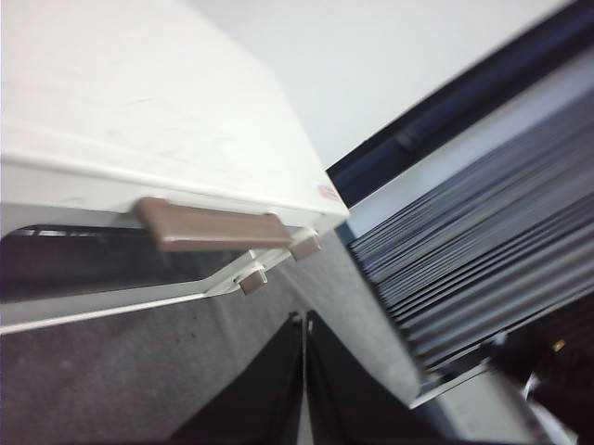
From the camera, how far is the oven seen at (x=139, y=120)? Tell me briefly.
It's 213 mm away.
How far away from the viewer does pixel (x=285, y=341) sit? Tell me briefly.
Roughly 99 mm.
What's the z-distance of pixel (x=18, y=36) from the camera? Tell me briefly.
It's 170 mm away.
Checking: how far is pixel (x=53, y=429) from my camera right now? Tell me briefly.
It's roughly 296 mm from the lens.
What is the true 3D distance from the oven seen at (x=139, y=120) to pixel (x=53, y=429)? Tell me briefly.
Somewhere around 233 mm.
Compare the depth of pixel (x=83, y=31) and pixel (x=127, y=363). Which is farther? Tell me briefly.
Pixel (x=127, y=363) lies farther out.
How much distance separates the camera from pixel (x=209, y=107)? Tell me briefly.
293 mm.
